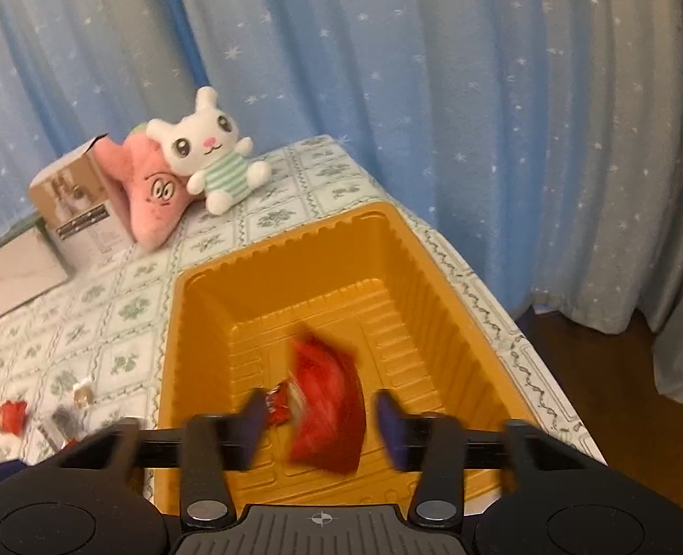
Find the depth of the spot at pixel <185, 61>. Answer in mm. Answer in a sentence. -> The camera sees the spot at pixel <185, 61> at a depth of 613 millimeters.
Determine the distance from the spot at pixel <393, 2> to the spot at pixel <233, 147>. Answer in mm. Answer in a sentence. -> Measured point to point, the spot at pixel <393, 2> and the spot at pixel <233, 147> are 427 millimeters apart.
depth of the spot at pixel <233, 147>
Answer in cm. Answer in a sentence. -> The distance between the lens and the spot at pixel <233, 147> is 54.8 centimeters.
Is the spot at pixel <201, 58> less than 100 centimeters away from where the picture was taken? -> Yes.
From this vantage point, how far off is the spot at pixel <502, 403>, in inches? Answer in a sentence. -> The spot at pixel <502, 403> sits 7.2 inches from the camera.
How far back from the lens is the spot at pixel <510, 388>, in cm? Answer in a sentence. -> Measured from the camera, the spot at pixel <510, 388> is 18.7 centimeters away.
